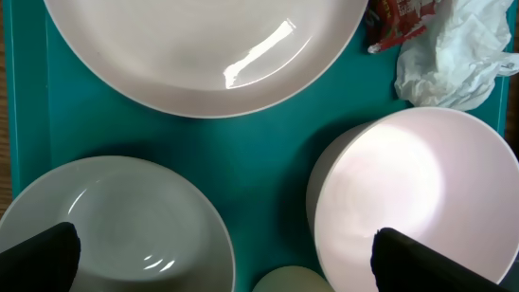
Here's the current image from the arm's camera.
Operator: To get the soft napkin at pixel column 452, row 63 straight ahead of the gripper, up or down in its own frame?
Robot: Up
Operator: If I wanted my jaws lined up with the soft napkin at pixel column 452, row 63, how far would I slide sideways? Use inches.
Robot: Right by 5.1 inches
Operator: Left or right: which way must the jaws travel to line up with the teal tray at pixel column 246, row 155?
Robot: Right
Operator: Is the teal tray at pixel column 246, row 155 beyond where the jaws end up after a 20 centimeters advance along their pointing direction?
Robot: No
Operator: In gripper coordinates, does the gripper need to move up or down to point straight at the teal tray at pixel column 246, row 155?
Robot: Down
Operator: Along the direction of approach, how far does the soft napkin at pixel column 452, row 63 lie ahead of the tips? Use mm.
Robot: 103 millimeters
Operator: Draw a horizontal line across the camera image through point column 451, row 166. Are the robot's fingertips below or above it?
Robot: Below
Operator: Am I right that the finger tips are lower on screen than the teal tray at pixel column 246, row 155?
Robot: Yes
